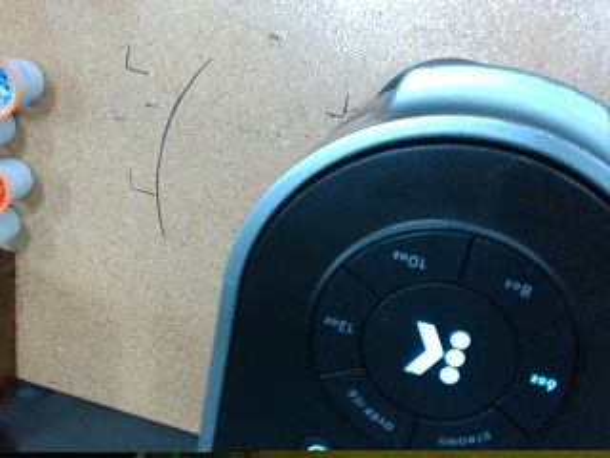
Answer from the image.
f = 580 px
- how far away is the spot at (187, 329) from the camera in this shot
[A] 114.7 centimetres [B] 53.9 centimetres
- [B]
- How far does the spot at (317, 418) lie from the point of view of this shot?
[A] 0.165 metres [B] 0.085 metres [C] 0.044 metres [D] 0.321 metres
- [A]
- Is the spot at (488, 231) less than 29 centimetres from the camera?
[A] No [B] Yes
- [B]
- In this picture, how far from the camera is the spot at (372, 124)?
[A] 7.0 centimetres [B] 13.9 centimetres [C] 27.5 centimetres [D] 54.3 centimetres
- [B]
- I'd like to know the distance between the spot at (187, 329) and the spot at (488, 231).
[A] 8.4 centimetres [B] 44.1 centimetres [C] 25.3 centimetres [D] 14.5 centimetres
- [B]
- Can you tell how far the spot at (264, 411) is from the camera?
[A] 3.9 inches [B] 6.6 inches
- [B]
